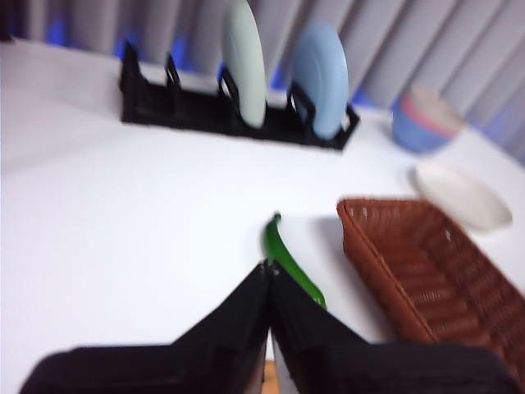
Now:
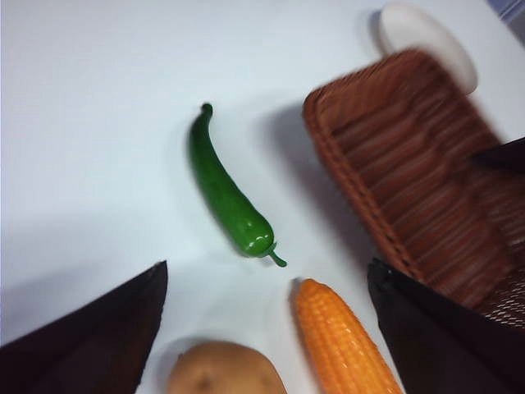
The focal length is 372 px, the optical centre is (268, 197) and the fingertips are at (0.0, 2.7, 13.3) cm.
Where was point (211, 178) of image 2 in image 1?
[278, 257]
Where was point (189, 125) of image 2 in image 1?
[264, 225]
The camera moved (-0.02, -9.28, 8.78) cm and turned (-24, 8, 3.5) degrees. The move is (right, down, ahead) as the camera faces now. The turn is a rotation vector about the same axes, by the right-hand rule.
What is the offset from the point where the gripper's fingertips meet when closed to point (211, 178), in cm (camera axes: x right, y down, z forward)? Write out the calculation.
Same point in image 1: (278, 257)
Lens distortion: small
With the camera's turn undone = (278, 257) rotated by (24, -8, -3.5) degrees = (224, 99)
Shift in y = 99 − 178 = -79 px
Pixels from centre = 99 − 197 = -98 px
Depth = (focal length × move down − pixels from centre × move ahead) / shift = (372 × (-9.28) − (-98) × 8.78) / (-79) = (-3452.16 − (-860.44)) / (-79) = -2591.72 / (-79) = 32.8 cm
Right of the camera = (x − centre x) × depth / focal length = (211 − 268) × 32.8 / 372 = -5.0 cm
Down from the camera = (y − centre y) × depth / focal length = (178 − 197) × 32.8 / 372 = -1.7 cm
Offset = (right, down, depth) − fingertips = (-5.0, -1.7, 32.8) − (0.0, 2.7, 13.3) = (-5.0, -4.4, 19.5) cm
Would the fingertips close on that exact spot? no
